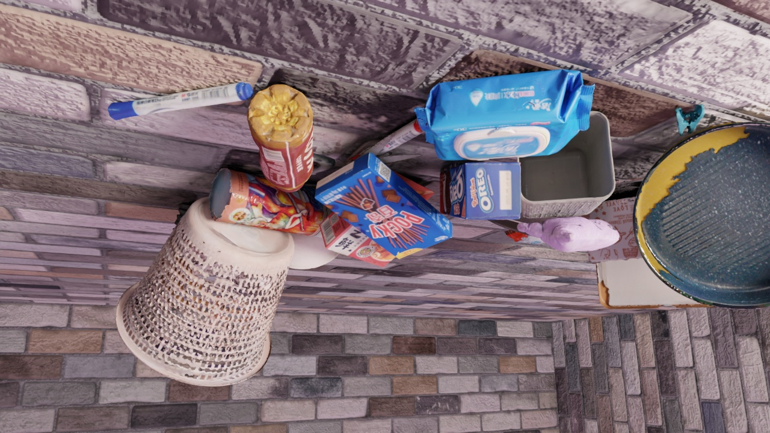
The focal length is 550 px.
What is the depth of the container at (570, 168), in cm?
59.4
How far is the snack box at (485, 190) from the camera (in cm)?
61.9
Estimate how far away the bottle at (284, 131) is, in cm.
56.3
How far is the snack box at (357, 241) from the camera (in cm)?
73.9
